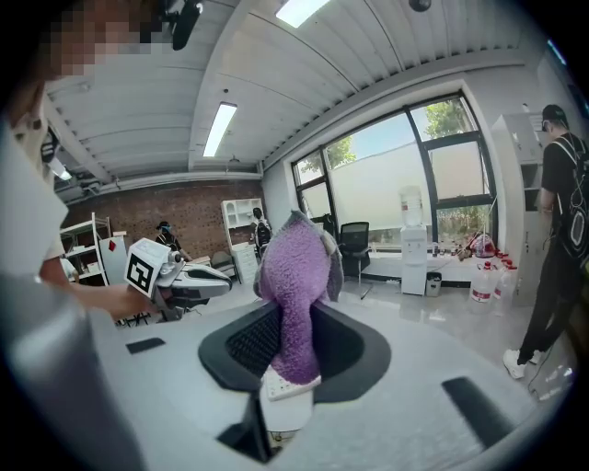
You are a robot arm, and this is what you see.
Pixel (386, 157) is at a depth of 185 cm.
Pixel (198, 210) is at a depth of 290 cm.
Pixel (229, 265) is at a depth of 307 cm.
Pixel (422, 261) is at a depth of 127 cm.
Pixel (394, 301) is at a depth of 142 cm.
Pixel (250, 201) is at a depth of 356 cm.
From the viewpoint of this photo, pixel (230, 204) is 319 cm away.
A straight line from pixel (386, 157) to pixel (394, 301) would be 213 cm long.
